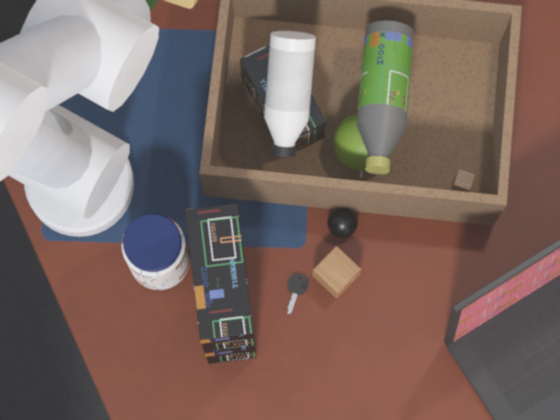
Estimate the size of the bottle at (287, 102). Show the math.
Physical span: about 15.7 cm
Opposite edges: (283, 157), (293, 31)
Span in the image = sqrt((293 - 283)^2 + (157 - 31)^2) = 126 px
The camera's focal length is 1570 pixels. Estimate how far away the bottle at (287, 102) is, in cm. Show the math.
Distance from the camera = focal length * physical span / span in the image = 1570 * 15.7 / 126 = 195.6 cm
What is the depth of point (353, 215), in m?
2.017
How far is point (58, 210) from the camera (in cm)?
201.6
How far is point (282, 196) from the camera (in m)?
2.012
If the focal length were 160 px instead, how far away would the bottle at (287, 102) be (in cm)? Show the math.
Distance from the camera = focal length * physical span / span in the image = 160 * 15.7 / 126 = 19.9 cm
